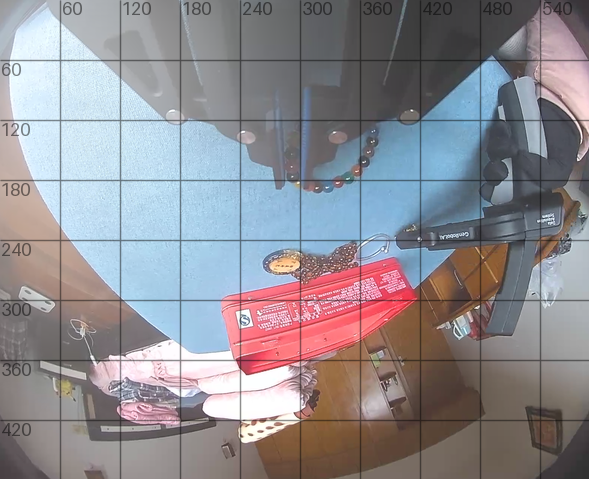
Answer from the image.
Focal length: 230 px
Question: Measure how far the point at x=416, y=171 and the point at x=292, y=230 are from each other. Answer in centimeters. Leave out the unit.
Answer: 11.8

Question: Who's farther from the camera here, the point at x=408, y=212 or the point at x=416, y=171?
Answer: point at x=408, y=212

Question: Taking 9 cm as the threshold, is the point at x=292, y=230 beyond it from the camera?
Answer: yes

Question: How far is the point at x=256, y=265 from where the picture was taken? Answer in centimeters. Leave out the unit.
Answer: 21.0

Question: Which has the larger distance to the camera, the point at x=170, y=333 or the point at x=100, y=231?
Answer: point at x=170, y=333

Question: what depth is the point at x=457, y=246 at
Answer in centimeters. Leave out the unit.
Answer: 14.3

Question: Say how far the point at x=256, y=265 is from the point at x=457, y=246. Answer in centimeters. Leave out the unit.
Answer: 17.3

